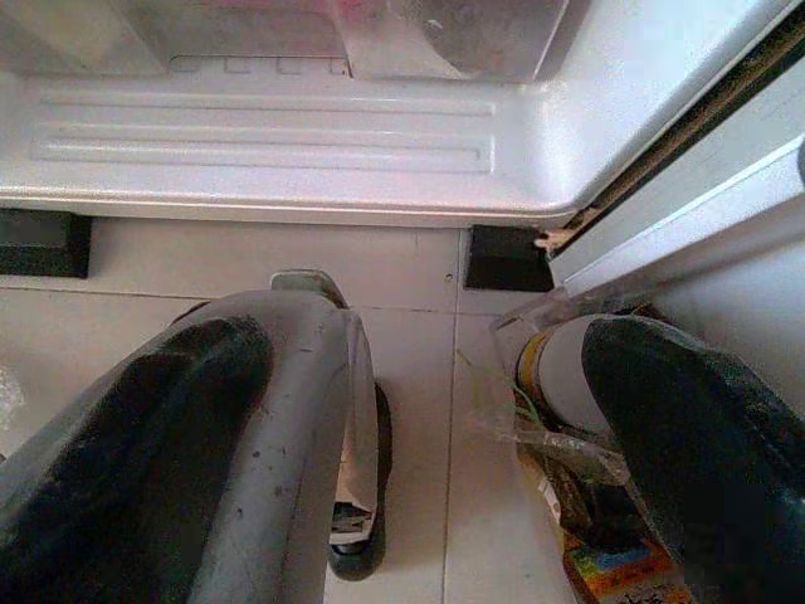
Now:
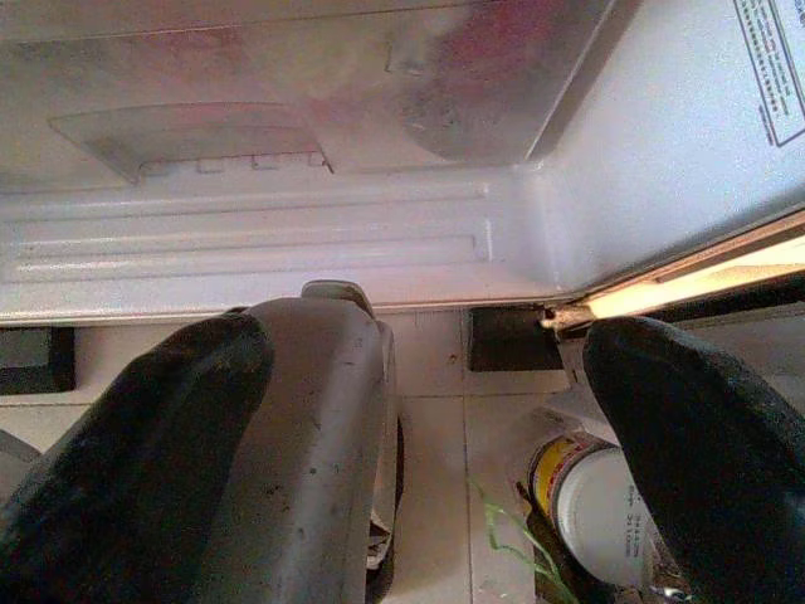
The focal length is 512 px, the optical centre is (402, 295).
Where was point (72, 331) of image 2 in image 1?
[90, 220]
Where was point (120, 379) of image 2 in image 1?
on the gripper
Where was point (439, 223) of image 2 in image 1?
[447, 135]
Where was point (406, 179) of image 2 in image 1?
[421, 91]
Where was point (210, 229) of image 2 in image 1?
[233, 124]
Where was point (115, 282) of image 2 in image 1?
[138, 166]
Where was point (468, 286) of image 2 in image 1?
[469, 196]
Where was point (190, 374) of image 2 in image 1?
on the gripper
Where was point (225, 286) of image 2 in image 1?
[242, 177]
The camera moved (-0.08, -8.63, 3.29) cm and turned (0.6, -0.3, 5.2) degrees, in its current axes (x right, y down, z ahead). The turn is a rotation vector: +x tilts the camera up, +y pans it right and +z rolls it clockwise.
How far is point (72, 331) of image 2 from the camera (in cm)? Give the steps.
Same point in image 1: (90, 220)
Lens distortion: small
Corrected for the turn = (90, 220) rotated by (-0.6, 0.3, -5.2) degrees = (89, 254)
Parallax in y = 254 - 331 = -77 px
Pixels from centre = 254 - 295 = -41 px
Depth = (focal length * move down - pixels from centre * move ahead) / parallax = (512 * (-8.63) - (-41) * 3.29) / (-77) = (-4418.56 - (-134.89)) / (-77) = -4283.67 / (-77) = 55.6 cm
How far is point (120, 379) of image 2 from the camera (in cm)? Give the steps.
Same point in image 1: it moves with the camera, so can't triangulate
Depth by eye ≈ 6.8 cm
